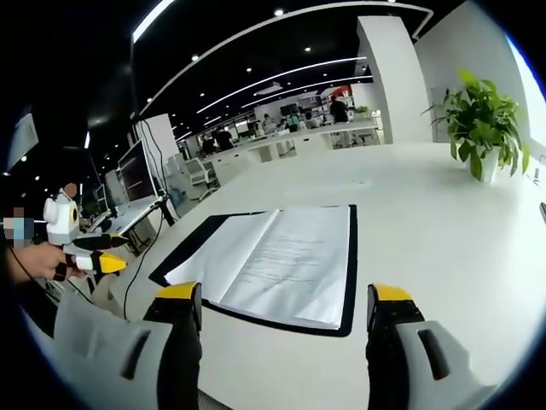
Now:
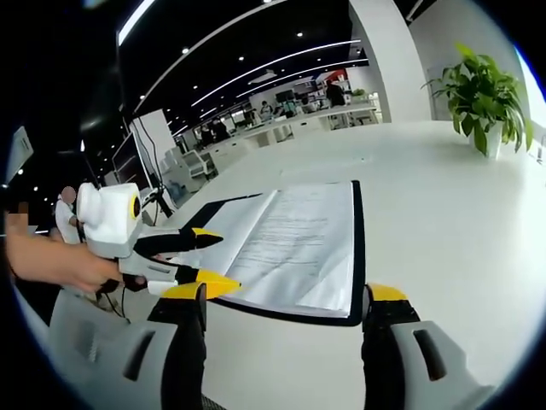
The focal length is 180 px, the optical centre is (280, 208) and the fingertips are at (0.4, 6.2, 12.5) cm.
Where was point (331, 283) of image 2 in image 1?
[325, 300]
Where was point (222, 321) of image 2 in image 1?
[227, 329]
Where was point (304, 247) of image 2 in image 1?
[303, 266]
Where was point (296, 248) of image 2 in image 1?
[295, 268]
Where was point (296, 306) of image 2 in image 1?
[294, 318]
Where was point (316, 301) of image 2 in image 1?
[312, 315]
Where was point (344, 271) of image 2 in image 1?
[337, 290]
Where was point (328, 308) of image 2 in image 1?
[322, 321]
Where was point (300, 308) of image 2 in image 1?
[298, 320]
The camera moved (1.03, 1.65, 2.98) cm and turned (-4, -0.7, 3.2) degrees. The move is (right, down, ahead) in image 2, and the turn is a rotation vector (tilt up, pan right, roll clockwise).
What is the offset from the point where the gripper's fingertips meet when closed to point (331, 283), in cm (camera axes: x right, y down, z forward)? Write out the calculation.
Match in image 1: (325, 300)
Lens distortion: too large to triangulate
Depth ≈ 18.3 cm
Right of the camera ≈ 5.7 cm
Down from the camera ≈ 8.4 cm
Offset = (right, down, depth) - fingertips = (5.7, 8.4, 18.3) - (0.4, 6.2, 12.5) = (5.3, 2.2, 5.8) cm
Between the fingers? no
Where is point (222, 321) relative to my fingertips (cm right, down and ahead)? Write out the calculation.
Match in image 1: (227, 329)
Lens distortion: large, but it has little effect on this depth
Without the rotation = (227, 329) rotated by (4, 0.7, -3.2) degrees = (238, 314)
Shift in x = 238 - 222 = 16 px
Pixels from centre = 238 - 280 = -42 px
Depth = (focal length · move right - pixels from centre · move ahead) / shift = (180 · 1.03 - (-42) · 2.98) / 16 = (185.4 - (-125.16)) / 16 = 310.56 / 16 = 19.4 cm
Right of the camera ≈ -7.6 cm
Down from the camera ≈ 14.8 cm
Offset = (right, down, depth) - fingertips = (-7.6, 14.8, 19.4) - (0.4, 6.2, 12.5) = (-8.0, 8.6, 6.9) cm
Between the fingers? no
